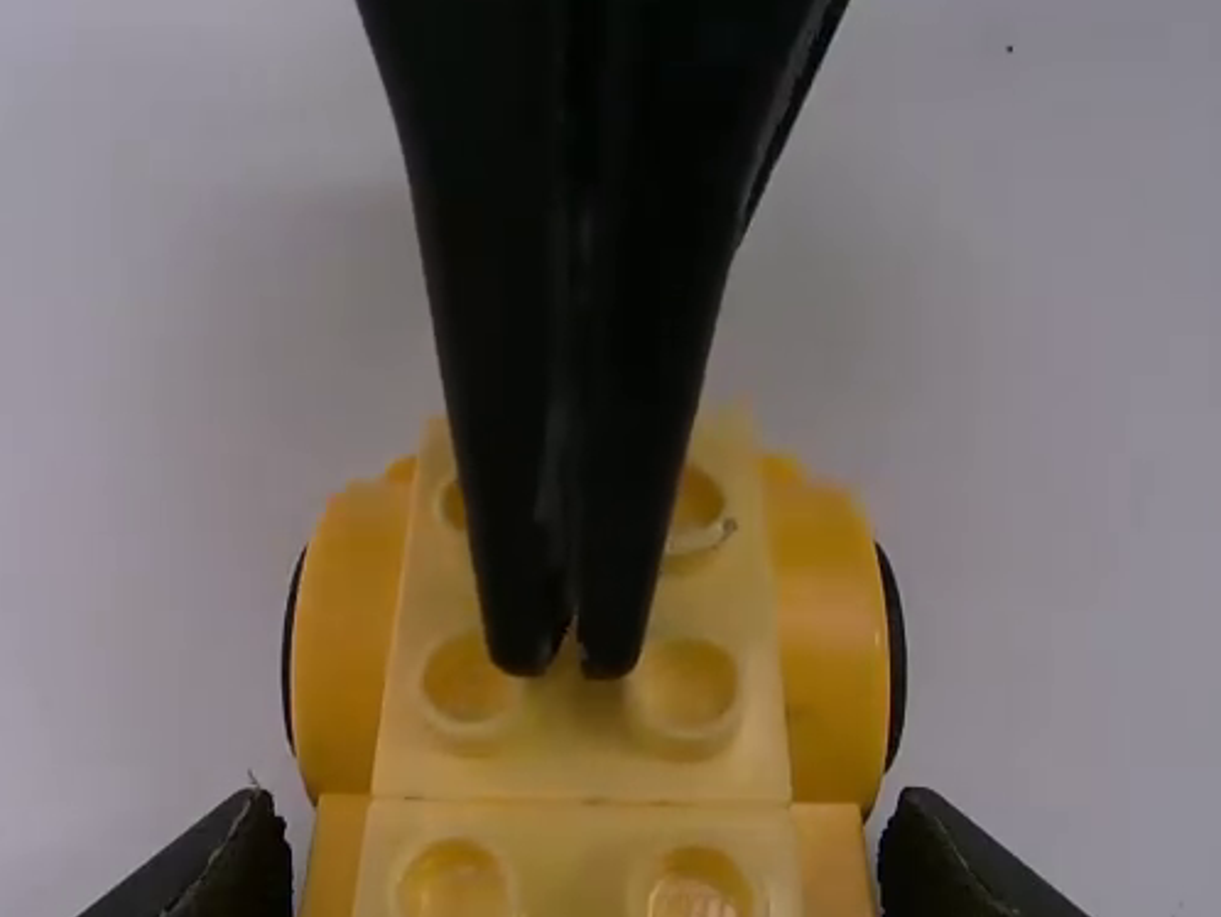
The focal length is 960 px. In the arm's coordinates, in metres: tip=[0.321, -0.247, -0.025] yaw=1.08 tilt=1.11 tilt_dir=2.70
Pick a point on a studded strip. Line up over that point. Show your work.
Studded strip: pixel (579, 763)
Spot straight below the gripper: (567, 849)
Offset right in the image: about 0.003 m
Offset up in the image: about -0.004 m
Image right, in the arm's axes = (cos(yaw), sin(yaw)) = (cos(1.08), sin(1.08)) = (0.471, 0.882)
Image up, in the arm's axes = (-sin(yaw), cos(yaw)) = (-0.882, 0.471)
Move = offset right * image right + offset up * image up = 0.003 * (0.471, 0.882) + (-0.004) * (-0.882, 0.471) = (0.005, 0.001) m
Target = tip + move = (0.321, -0.247) + (0.005, 0.001) = (0.326, -0.246) m
Length of the move = sqrt(0.005^2 + 0.001^2) = 0.005 m
Lined up already (within 0.02 m)? 0.005 < 0.02, so yes
